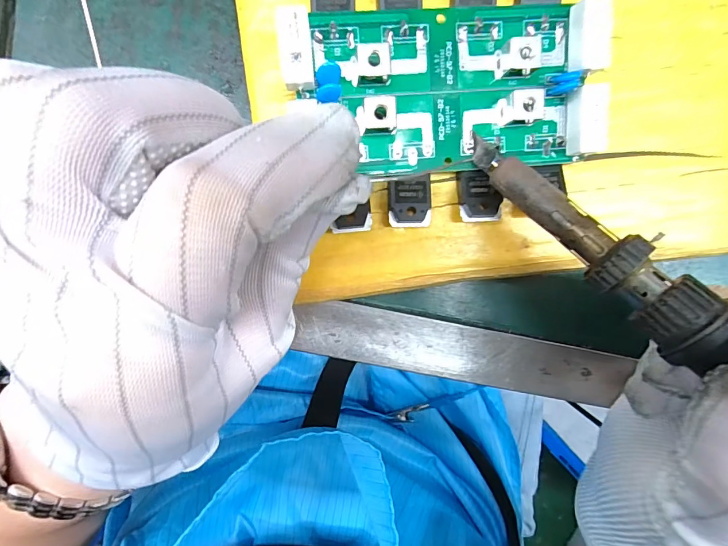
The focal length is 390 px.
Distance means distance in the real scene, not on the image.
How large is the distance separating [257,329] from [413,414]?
0.261 m

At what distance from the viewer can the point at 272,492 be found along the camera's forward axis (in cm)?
24.9

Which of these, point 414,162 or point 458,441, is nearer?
point 414,162

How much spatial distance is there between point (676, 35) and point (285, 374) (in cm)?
31.8

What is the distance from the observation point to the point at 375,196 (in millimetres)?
149

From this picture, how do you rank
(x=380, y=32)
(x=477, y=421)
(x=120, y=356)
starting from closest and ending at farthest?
1. (x=120, y=356)
2. (x=380, y=32)
3. (x=477, y=421)

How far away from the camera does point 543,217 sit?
0.128 m

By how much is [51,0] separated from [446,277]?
18.0 cm

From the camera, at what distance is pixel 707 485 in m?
0.100

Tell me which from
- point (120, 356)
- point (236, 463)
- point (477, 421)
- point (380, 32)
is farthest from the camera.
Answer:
point (477, 421)

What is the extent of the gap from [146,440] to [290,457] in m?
0.186

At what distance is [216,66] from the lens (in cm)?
15.4

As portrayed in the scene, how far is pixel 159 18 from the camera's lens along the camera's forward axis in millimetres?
149

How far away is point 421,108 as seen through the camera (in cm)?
14.0

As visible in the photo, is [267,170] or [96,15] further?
[96,15]

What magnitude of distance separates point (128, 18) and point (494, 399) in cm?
32.6

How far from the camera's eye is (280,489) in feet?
0.815

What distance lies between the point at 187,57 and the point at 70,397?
0.134 meters

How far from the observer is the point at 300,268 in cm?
11.1

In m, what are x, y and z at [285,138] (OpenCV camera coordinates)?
(-0.017, -0.030, 0.087)

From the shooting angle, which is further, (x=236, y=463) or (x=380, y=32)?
(x=236, y=463)

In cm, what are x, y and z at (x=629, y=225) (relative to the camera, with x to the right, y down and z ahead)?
(10.6, -1.9, 16.0)

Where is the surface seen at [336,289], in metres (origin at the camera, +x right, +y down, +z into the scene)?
(-0.011, 0.007, 0.152)
